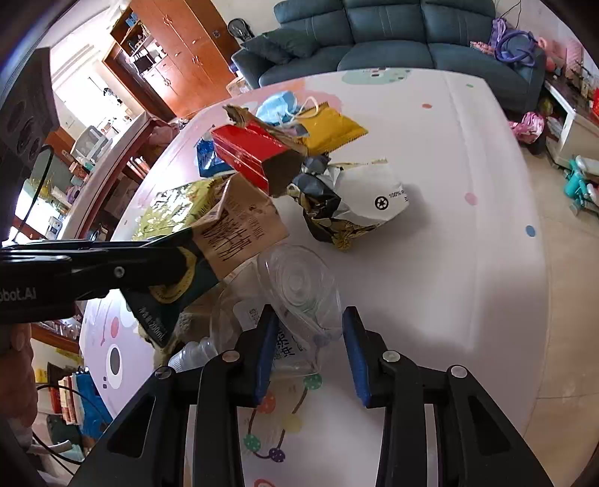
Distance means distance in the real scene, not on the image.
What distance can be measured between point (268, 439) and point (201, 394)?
4.36 inches

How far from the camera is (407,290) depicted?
13.9 cm

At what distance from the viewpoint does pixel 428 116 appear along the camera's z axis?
0.20 m

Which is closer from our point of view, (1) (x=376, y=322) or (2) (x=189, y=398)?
(2) (x=189, y=398)

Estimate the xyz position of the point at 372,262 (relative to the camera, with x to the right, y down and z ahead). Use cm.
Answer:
(4.4, 0.4, 15.5)

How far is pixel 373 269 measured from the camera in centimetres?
15.3

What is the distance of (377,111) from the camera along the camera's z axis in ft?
0.74

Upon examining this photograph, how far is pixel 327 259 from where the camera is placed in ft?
0.55

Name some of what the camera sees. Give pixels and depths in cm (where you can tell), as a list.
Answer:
- sofa (393, 41)
- crushed clear plastic bottle (299, 288)
- carton (239, 232): 12.2 cm

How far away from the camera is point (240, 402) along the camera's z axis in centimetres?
6.2

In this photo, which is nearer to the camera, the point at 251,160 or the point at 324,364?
the point at 324,364

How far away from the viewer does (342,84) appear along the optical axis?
286 millimetres

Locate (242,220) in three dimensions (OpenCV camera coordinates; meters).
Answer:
(-0.037, -0.020, 0.123)

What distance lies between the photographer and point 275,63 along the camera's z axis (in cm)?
132.9

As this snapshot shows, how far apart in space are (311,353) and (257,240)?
6.8 centimetres

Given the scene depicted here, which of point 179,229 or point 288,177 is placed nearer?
point 179,229

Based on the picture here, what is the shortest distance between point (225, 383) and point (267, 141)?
0.18 metres

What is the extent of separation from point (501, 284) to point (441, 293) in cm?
4.8
